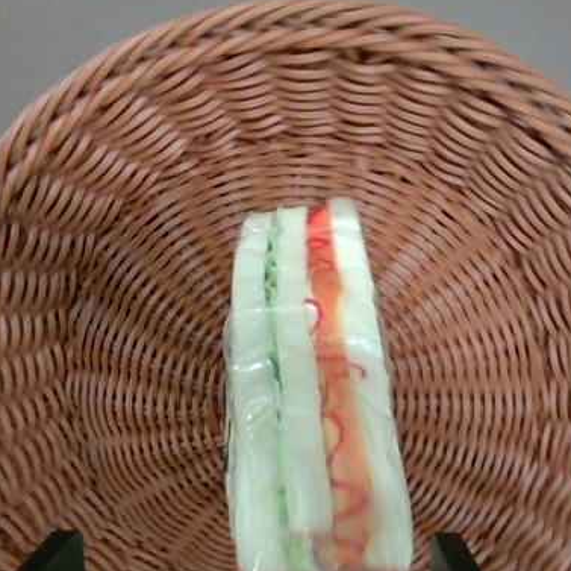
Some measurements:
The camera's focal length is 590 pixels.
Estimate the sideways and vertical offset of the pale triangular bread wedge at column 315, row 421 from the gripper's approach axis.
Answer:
15 millimetres right, 31 millimetres up
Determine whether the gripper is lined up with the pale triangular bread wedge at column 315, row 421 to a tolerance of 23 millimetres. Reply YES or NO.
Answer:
NO
